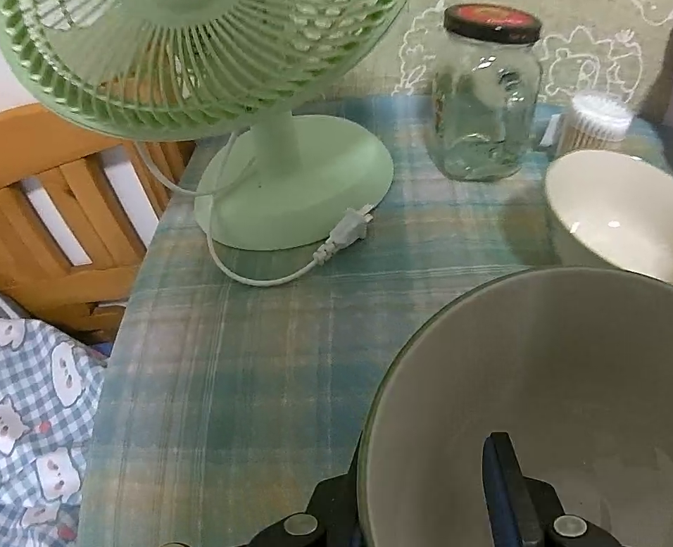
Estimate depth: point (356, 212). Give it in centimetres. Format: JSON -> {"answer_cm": 30.4}
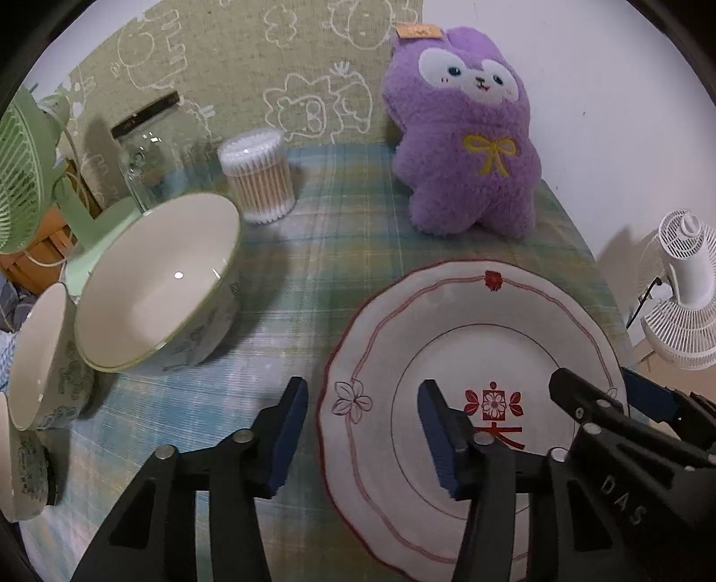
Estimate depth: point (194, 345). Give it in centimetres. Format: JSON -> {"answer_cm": 11.3}
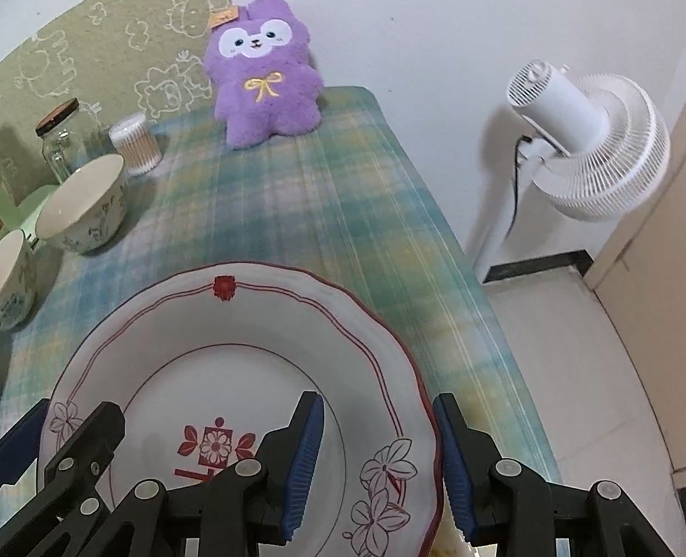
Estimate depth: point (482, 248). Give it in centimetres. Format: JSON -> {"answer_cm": 69.4}
